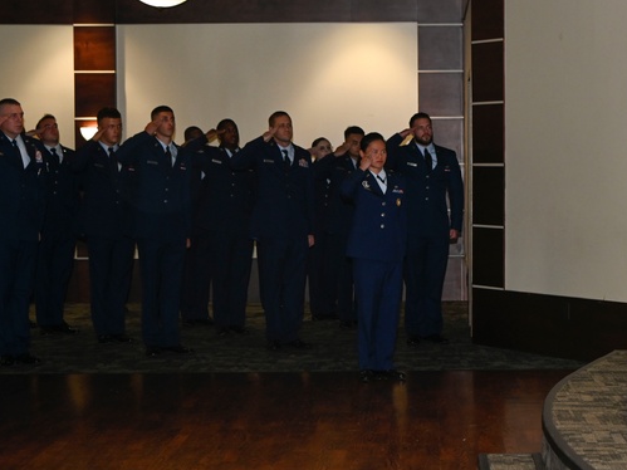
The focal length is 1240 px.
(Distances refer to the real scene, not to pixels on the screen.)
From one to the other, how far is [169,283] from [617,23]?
11.1 ft

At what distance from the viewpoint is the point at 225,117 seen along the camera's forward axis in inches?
491

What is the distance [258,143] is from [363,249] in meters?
1.64

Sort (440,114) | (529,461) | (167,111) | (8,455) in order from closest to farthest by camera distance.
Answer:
1. (529,461)
2. (8,455)
3. (167,111)
4. (440,114)

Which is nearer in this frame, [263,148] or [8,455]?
[8,455]

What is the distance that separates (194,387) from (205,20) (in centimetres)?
607

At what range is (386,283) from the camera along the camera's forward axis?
23.7 feet

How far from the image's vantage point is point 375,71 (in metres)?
12.2

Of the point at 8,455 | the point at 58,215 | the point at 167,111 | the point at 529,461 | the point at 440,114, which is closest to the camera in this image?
the point at 529,461

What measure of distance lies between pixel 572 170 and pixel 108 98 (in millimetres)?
5853

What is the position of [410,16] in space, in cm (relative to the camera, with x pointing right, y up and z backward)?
(95, 214, -1217)

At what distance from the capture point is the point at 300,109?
486 inches

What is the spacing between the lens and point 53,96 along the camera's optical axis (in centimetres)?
1258

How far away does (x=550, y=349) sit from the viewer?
825 centimetres

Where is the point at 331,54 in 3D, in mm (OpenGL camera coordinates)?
(177, 1776, -12299)

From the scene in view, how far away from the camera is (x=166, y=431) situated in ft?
19.4

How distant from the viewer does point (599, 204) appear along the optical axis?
7791mm

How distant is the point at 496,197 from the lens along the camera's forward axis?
8814 millimetres

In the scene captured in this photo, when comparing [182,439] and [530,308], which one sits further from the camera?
[530,308]

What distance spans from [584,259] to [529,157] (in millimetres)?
908

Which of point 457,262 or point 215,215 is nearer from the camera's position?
point 215,215

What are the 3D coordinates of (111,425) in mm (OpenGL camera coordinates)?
(-972, -919, -6089)

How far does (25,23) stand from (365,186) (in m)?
6.56
